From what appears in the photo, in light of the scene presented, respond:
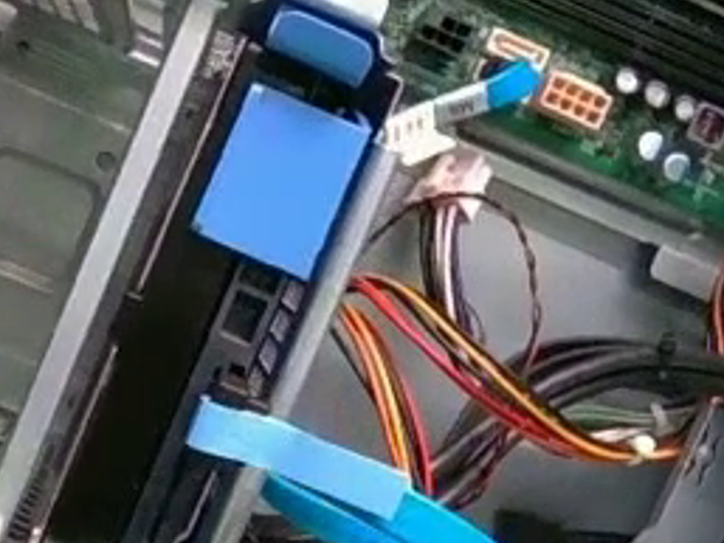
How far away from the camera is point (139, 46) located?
302mm

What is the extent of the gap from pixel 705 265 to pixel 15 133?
8.19 inches

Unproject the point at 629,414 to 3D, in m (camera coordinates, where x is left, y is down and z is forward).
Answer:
(-0.075, 0.041, 0.332)

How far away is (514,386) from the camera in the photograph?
0.928ft

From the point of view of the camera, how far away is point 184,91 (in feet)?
0.588

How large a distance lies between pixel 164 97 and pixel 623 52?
0.184 meters

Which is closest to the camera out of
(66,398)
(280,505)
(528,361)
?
(66,398)

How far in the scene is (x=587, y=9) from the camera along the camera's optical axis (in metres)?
0.325

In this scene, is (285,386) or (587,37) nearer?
(285,386)

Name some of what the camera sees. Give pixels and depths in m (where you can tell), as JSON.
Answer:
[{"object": "disk", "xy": [195, 367], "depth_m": 0.183}, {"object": "blue flat cable", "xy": [345, 502]}]

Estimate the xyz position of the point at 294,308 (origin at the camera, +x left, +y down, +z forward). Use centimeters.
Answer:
(1.2, 0.6, 19.1)

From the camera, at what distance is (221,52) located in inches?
7.26

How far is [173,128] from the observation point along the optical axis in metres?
0.183

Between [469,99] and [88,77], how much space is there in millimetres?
115

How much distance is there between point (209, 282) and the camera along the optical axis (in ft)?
0.597

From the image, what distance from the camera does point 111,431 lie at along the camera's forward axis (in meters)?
0.181

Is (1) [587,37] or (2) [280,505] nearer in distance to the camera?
(2) [280,505]

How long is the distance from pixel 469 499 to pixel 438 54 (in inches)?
4.89
